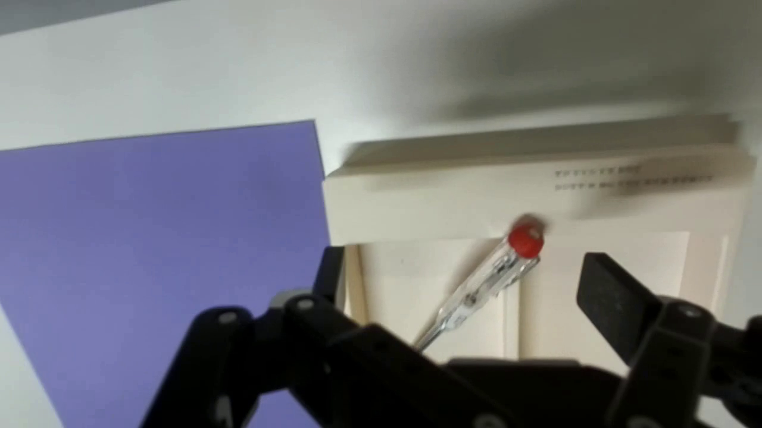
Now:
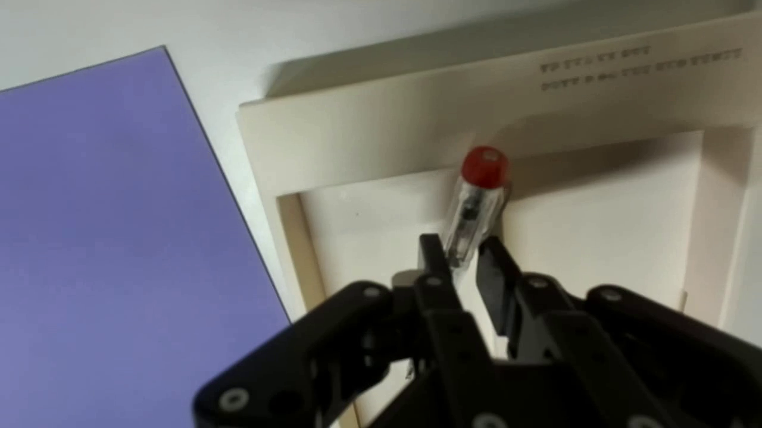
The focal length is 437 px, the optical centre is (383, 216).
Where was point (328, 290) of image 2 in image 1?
[368, 315]
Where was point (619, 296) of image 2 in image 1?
on the gripper
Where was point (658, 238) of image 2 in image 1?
hidden
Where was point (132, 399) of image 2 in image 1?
hidden
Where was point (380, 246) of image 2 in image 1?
[417, 288]
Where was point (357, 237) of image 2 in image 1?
[400, 278]
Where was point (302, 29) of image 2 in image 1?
[390, 121]
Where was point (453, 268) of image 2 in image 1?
moved
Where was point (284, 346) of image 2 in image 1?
on the gripper
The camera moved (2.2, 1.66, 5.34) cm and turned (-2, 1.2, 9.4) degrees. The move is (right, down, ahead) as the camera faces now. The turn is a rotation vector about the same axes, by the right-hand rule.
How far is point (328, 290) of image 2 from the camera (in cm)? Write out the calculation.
Same point in image 1: (368, 315)
Lens distortion: small
With the camera's turn undone = (368, 315) rotated by (2, -1.2, -9.4) degrees = (374, 301)
Parallax in x = 374 − 328 = 46 px
Pixels from centre = 374 − 383 = -9 px
Depth = (focal length × move right − pixels from centre × move ahead) / parallax = (437 × 2.2 − (-9) × 5.34) / 46 = (961.4 − (-48.06)) / 46 = 1009.46 / 46 = 21.9 cm
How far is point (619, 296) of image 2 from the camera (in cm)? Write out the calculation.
Same point in image 1: it moves with the camera, so can't triangulate
Depth ≈ 11.9 cm
